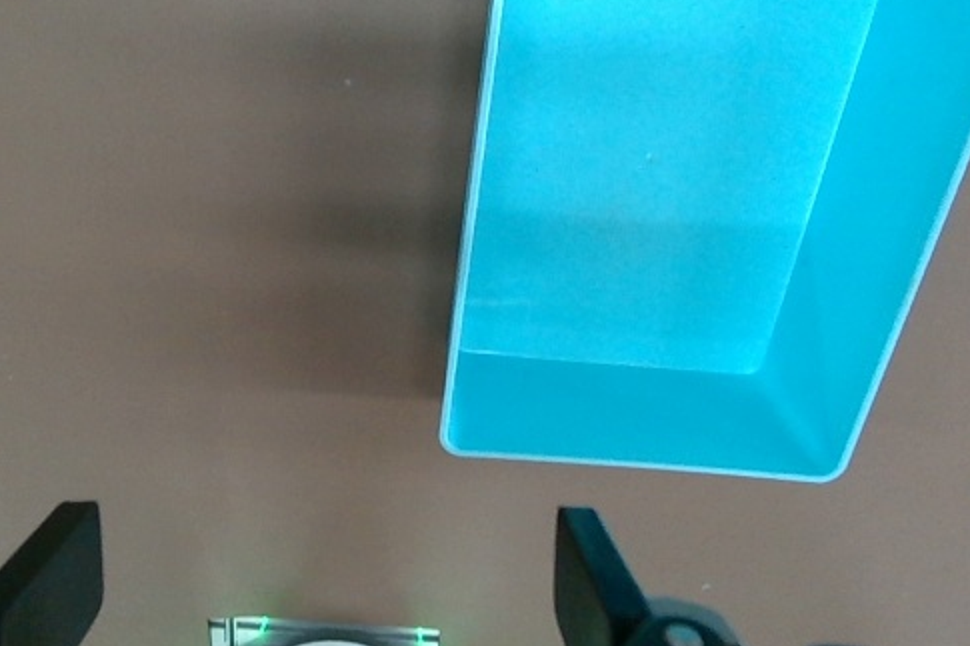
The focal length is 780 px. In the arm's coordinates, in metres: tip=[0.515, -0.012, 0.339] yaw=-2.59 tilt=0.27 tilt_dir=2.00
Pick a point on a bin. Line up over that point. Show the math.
Bin: pixel (893, 205)
Where the gripper would land: (381, 137)
Offset right in the picture ≈ 0.279 m
Offset up in the picture ≈ -0.020 m
Picture right, in the arm's axes = (cos(yaw), sin(yaw)) = (cos(-2.59), sin(-2.59)) = (-0.852, -0.524)
Picture up, in the arm's axes = (-sin(yaw), cos(yaw)) = (0.524, -0.852)
Move = offset right × picture right + offset up × picture up = 0.279 × (-0.852, -0.524) + (-0.020) × (0.524, -0.852) = (-0.248, -0.129) m
Goal = tip + move = (0.515, -0.012) + (-0.248, -0.129) = (0.267, -0.141) m
Distance to move = √((-0.248)² + (-0.129)²) = 0.280 m
Lined up before the move (within 0.02 m)? 0.280 ≥ 0.02, so no
